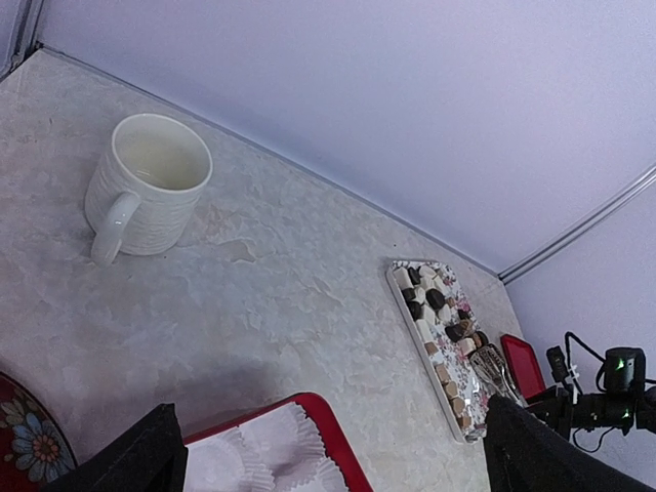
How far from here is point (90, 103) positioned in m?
0.337

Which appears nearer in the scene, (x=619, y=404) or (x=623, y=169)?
(x=619, y=404)

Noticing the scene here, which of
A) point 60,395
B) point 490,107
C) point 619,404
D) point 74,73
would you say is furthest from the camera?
point 490,107

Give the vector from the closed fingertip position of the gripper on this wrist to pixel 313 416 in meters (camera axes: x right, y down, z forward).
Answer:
(-0.014, 0.090, 0.183)

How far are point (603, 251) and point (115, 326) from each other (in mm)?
1034

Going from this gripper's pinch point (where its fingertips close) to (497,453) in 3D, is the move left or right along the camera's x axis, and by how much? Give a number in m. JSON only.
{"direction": "right", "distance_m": 0.046}

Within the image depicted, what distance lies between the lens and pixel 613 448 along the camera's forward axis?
559mm

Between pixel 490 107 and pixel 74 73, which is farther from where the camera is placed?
pixel 490 107

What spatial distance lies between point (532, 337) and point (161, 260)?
0.927m

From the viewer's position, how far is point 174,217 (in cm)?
27.6

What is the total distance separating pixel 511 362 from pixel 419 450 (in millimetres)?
397

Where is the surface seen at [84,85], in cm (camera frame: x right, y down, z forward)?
(-29.9, -19.7, 34.2)

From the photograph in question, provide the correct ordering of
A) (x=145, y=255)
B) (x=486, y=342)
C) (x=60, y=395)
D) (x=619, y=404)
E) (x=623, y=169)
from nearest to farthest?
(x=60, y=395), (x=145, y=255), (x=619, y=404), (x=486, y=342), (x=623, y=169)

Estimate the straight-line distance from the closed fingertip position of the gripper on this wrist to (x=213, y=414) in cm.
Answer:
20.7

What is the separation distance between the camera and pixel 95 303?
242mm

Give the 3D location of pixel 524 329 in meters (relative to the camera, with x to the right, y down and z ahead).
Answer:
(0.542, 0.230, 0.888)

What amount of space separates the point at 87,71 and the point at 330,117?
0.353 m

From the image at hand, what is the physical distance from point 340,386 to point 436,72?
0.440m

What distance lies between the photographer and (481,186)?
0.670m

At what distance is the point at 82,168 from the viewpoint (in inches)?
11.53

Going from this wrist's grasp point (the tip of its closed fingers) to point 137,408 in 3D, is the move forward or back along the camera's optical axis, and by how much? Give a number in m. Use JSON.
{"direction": "forward", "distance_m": 0.127}

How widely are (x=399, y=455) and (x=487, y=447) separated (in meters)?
0.318

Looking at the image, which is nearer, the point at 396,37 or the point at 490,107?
the point at 396,37

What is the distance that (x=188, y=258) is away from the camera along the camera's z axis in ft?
1.072

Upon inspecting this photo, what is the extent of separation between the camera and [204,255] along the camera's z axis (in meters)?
0.343

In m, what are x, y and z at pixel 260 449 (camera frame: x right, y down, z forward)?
(-0.053, 0.157, 0.248)

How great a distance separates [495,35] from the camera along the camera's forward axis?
1.392ft
